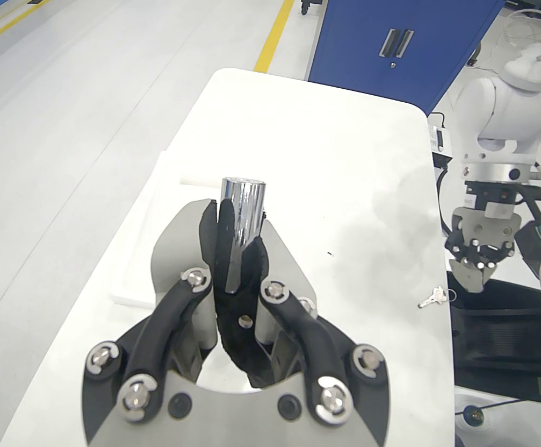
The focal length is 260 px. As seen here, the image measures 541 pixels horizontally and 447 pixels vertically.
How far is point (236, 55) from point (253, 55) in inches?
5.14

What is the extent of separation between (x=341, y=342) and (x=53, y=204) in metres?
1.498

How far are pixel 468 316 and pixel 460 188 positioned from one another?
3.018 feet

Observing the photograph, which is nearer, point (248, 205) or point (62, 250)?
point (248, 205)

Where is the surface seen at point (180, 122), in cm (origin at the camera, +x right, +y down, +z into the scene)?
(-53.8, -60.7, 148.4)

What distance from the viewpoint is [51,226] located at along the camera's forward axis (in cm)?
105.6

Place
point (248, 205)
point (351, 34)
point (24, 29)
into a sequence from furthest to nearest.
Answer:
point (24, 29) > point (351, 34) > point (248, 205)

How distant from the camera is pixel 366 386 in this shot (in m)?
0.069

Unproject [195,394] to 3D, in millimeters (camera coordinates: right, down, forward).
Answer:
(-18, 41, 59)

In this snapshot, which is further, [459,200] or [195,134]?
[459,200]

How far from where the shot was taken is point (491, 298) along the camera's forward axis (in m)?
0.799

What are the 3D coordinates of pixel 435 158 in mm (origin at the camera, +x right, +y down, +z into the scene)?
(911, -356, 1510)

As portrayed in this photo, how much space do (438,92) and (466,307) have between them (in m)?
0.968

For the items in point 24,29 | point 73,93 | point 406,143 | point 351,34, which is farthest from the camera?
point 24,29

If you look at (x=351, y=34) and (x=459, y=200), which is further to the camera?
(x=459, y=200)

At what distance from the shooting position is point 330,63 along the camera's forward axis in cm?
120.7

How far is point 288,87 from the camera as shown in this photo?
733mm

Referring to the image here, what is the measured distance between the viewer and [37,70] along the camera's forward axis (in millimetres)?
1605

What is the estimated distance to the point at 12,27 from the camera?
74.93 inches

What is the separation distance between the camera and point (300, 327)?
0.079m

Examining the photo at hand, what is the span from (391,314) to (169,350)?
0.449m

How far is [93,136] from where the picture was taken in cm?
135.0

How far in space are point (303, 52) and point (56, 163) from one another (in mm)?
1903
